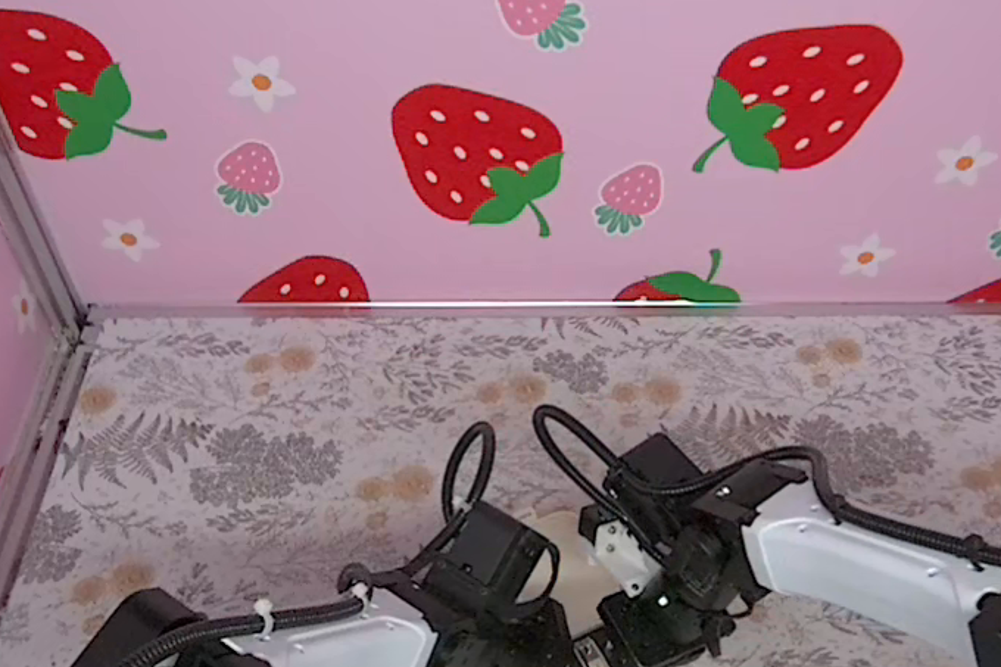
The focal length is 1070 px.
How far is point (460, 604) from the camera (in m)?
0.754
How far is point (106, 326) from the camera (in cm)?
122.0
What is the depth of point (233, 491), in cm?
107.8
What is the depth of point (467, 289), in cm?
125.4
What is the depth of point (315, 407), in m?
1.145
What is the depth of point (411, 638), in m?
0.659
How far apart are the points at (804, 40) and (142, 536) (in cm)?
79.7
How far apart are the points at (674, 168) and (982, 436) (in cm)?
42.7
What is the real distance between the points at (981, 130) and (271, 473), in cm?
80.3
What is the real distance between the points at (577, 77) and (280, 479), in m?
0.497
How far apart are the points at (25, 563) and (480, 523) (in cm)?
52.2
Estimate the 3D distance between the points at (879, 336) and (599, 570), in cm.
52.1
